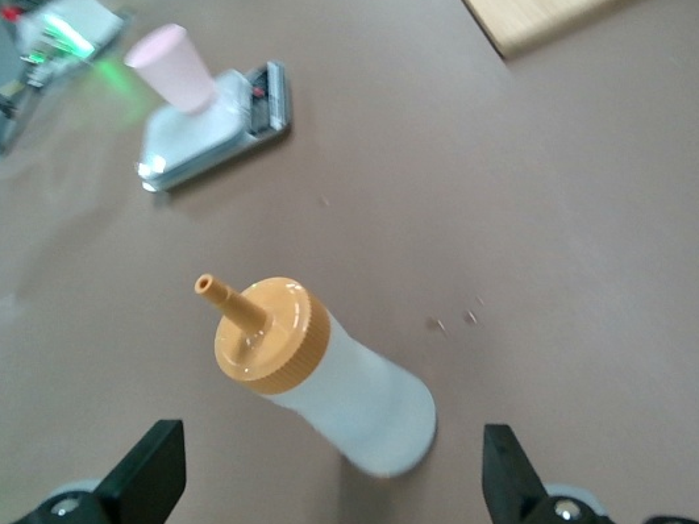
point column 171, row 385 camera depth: 18 inches.
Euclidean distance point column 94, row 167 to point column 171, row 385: 18 inches.
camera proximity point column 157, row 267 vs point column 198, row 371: Point column 198, row 371.
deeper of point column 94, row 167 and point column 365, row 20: Point column 94, row 167.
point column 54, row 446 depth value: 19 inches.
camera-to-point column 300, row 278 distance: 18 inches.
